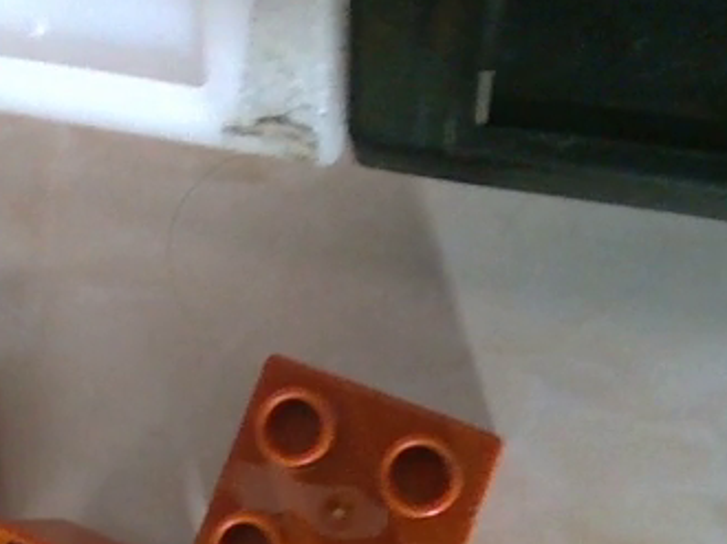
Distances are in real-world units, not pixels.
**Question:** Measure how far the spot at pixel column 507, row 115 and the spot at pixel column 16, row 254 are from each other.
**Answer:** 8.6 cm

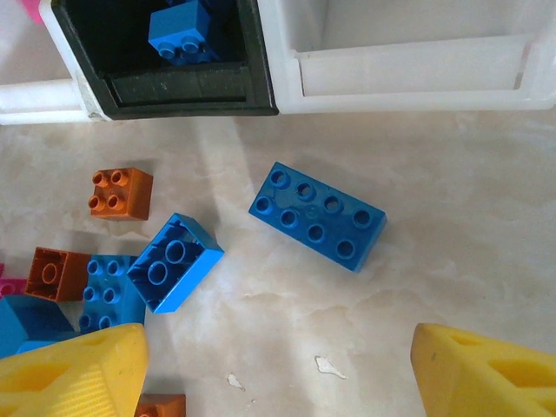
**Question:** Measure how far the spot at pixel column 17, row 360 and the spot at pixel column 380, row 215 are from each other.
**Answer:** 13.7 cm

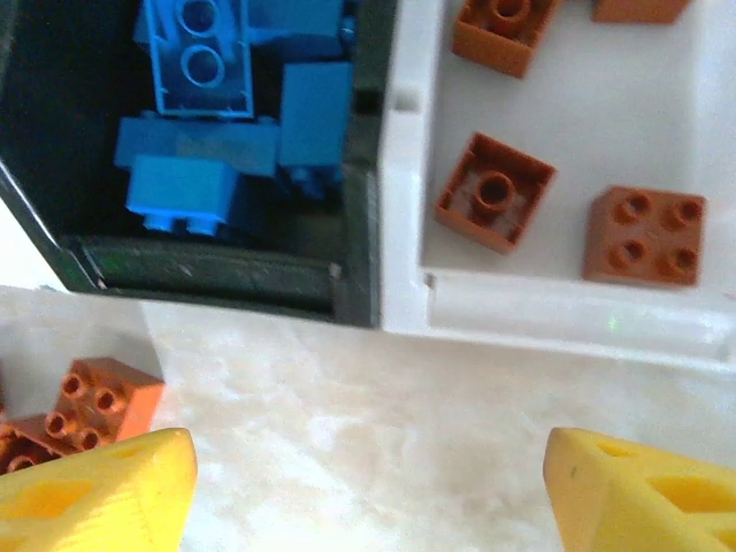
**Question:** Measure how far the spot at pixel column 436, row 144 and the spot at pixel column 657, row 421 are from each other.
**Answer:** 13.5 cm

